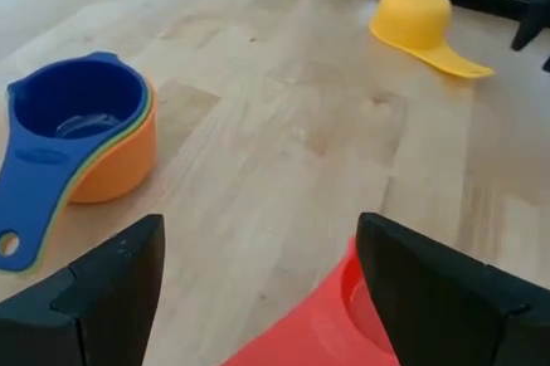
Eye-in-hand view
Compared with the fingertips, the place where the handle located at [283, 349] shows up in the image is lower.
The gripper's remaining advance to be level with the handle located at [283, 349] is 4.6 cm.
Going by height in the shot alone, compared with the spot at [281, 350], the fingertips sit higher.
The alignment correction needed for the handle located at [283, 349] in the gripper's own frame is 1.8 cm right and 8.3 cm down.
